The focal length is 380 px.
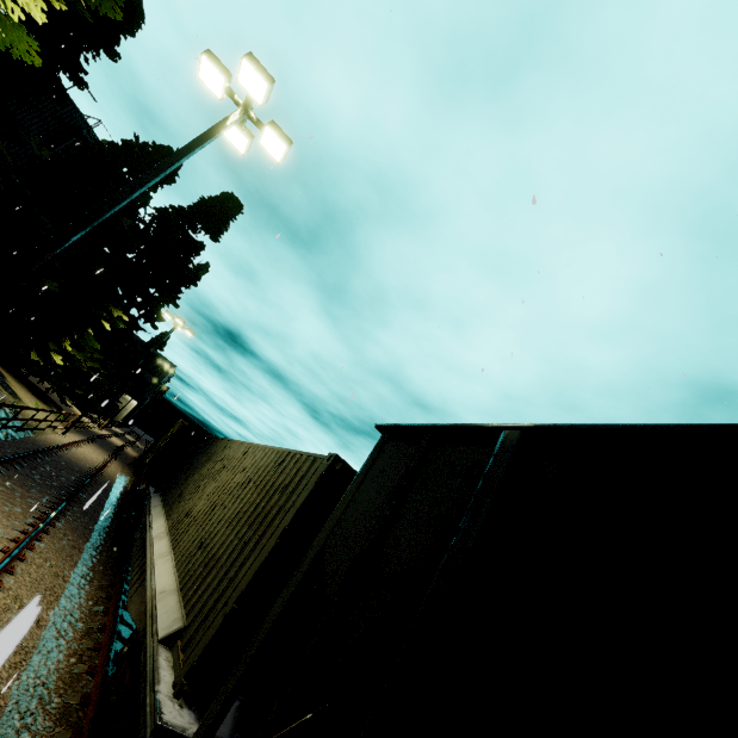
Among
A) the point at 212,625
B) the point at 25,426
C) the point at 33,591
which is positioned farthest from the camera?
the point at 25,426

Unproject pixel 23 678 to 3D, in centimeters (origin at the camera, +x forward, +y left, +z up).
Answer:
(493, 445, -398)

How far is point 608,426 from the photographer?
70.3 inches

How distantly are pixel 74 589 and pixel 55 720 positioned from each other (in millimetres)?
3884

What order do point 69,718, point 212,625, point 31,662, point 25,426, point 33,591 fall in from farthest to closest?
point 25,426 > point 33,591 > point 31,662 > point 69,718 > point 212,625

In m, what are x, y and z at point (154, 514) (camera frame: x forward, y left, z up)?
(10.06, 5.65, -3.82)

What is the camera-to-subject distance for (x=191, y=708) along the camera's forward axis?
351 cm

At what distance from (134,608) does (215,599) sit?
9.25 ft

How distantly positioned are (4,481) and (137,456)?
36786 millimetres

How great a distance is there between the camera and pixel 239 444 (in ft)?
30.3

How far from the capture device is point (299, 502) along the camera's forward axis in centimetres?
438

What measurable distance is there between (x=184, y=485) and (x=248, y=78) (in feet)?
33.2

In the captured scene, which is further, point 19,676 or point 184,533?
point 184,533

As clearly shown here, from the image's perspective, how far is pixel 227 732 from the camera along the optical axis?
339 cm

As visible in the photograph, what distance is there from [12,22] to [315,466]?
7.44m

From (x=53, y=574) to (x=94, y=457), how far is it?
19.1 metres

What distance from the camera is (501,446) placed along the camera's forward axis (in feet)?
7.29

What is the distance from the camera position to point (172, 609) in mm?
4805

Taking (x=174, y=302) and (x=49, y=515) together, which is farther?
(x=174, y=302)

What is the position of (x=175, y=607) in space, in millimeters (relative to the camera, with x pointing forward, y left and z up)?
(4840, 2444, -3013)

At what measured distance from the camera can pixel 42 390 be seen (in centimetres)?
3130

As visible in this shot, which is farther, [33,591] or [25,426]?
[25,426]

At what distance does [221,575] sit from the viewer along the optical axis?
469 centimetres
